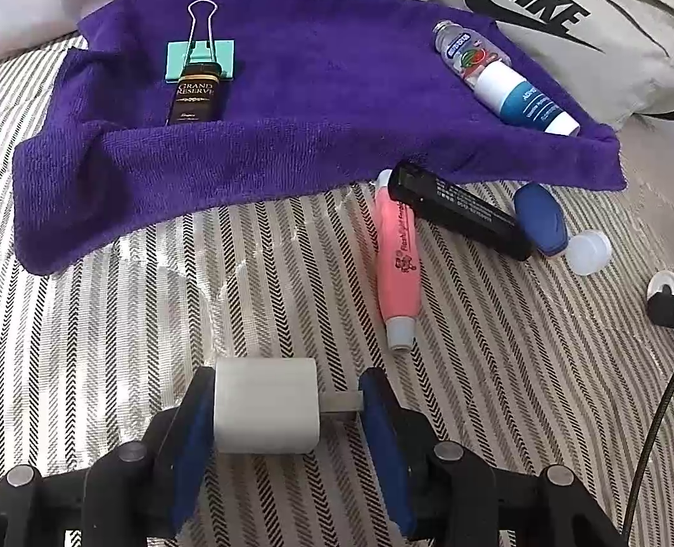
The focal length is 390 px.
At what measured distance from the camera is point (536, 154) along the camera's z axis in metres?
0.195

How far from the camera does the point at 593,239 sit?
17.6cm

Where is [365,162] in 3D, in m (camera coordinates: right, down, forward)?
(0.013, -0.049, 0.167)

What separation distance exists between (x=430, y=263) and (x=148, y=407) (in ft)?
0.416

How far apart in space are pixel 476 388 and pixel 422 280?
51 mm

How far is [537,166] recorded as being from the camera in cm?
20.5

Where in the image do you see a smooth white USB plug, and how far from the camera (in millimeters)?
[265,406], 97 millimeters

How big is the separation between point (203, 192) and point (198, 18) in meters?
0.188

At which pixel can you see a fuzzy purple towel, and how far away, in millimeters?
[314,106], 207 millimeters

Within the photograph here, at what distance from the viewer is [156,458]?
70 millimetres

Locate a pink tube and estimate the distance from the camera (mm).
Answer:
(396,263), 150 mm

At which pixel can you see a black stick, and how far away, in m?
[459,211], 0.166 m

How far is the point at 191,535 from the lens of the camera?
0.299 ft

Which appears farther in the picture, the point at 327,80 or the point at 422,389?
the point at 327,80

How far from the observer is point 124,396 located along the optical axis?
0.364 feet

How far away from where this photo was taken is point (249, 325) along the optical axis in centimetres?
13.6

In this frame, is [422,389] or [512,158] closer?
[422,389]

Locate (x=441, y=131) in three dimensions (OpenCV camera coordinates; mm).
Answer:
(49, -64, 166)

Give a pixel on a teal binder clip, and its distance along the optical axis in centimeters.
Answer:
[202, 58], 19.8 centimeters

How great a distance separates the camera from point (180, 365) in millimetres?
121

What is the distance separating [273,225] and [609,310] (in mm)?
185

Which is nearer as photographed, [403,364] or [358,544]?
[358,544]

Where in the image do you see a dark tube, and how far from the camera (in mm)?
(193, 95), 174 mm
